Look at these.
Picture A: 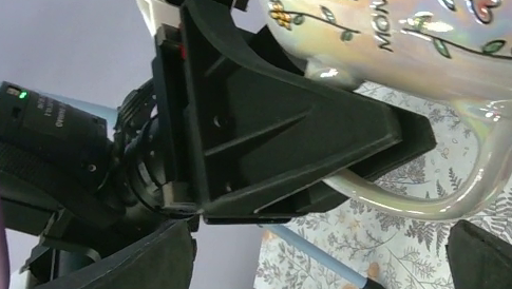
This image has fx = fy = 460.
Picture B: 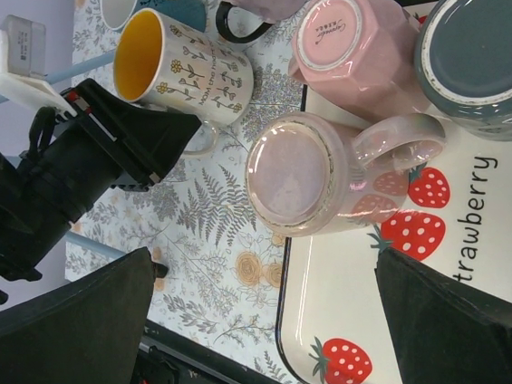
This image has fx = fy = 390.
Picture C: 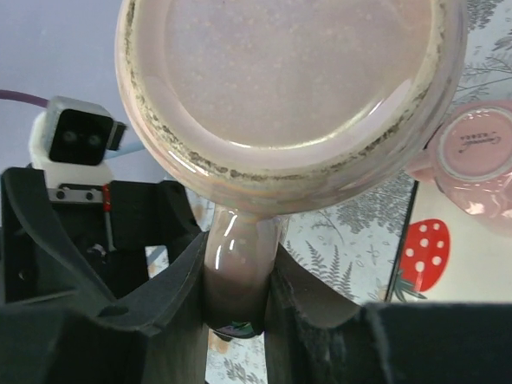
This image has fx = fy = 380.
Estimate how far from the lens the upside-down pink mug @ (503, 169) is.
21.7cm
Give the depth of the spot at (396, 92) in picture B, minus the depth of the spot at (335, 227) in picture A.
-32.3cm
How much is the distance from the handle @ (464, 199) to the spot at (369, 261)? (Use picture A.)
40.3cm
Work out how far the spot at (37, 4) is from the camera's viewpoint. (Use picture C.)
62.6cm
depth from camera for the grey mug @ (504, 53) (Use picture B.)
20.7cm
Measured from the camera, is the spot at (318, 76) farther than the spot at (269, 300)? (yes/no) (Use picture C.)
no
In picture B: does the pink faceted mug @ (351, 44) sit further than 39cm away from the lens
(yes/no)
no
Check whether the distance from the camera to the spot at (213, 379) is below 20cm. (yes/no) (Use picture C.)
no
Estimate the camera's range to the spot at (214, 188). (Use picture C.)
8.3cm
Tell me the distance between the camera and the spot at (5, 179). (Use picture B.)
26.0cm
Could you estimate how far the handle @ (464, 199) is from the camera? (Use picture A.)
13.2cm
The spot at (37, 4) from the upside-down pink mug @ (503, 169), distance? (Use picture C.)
72.9cm
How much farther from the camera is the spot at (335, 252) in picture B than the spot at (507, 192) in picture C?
14.8cm
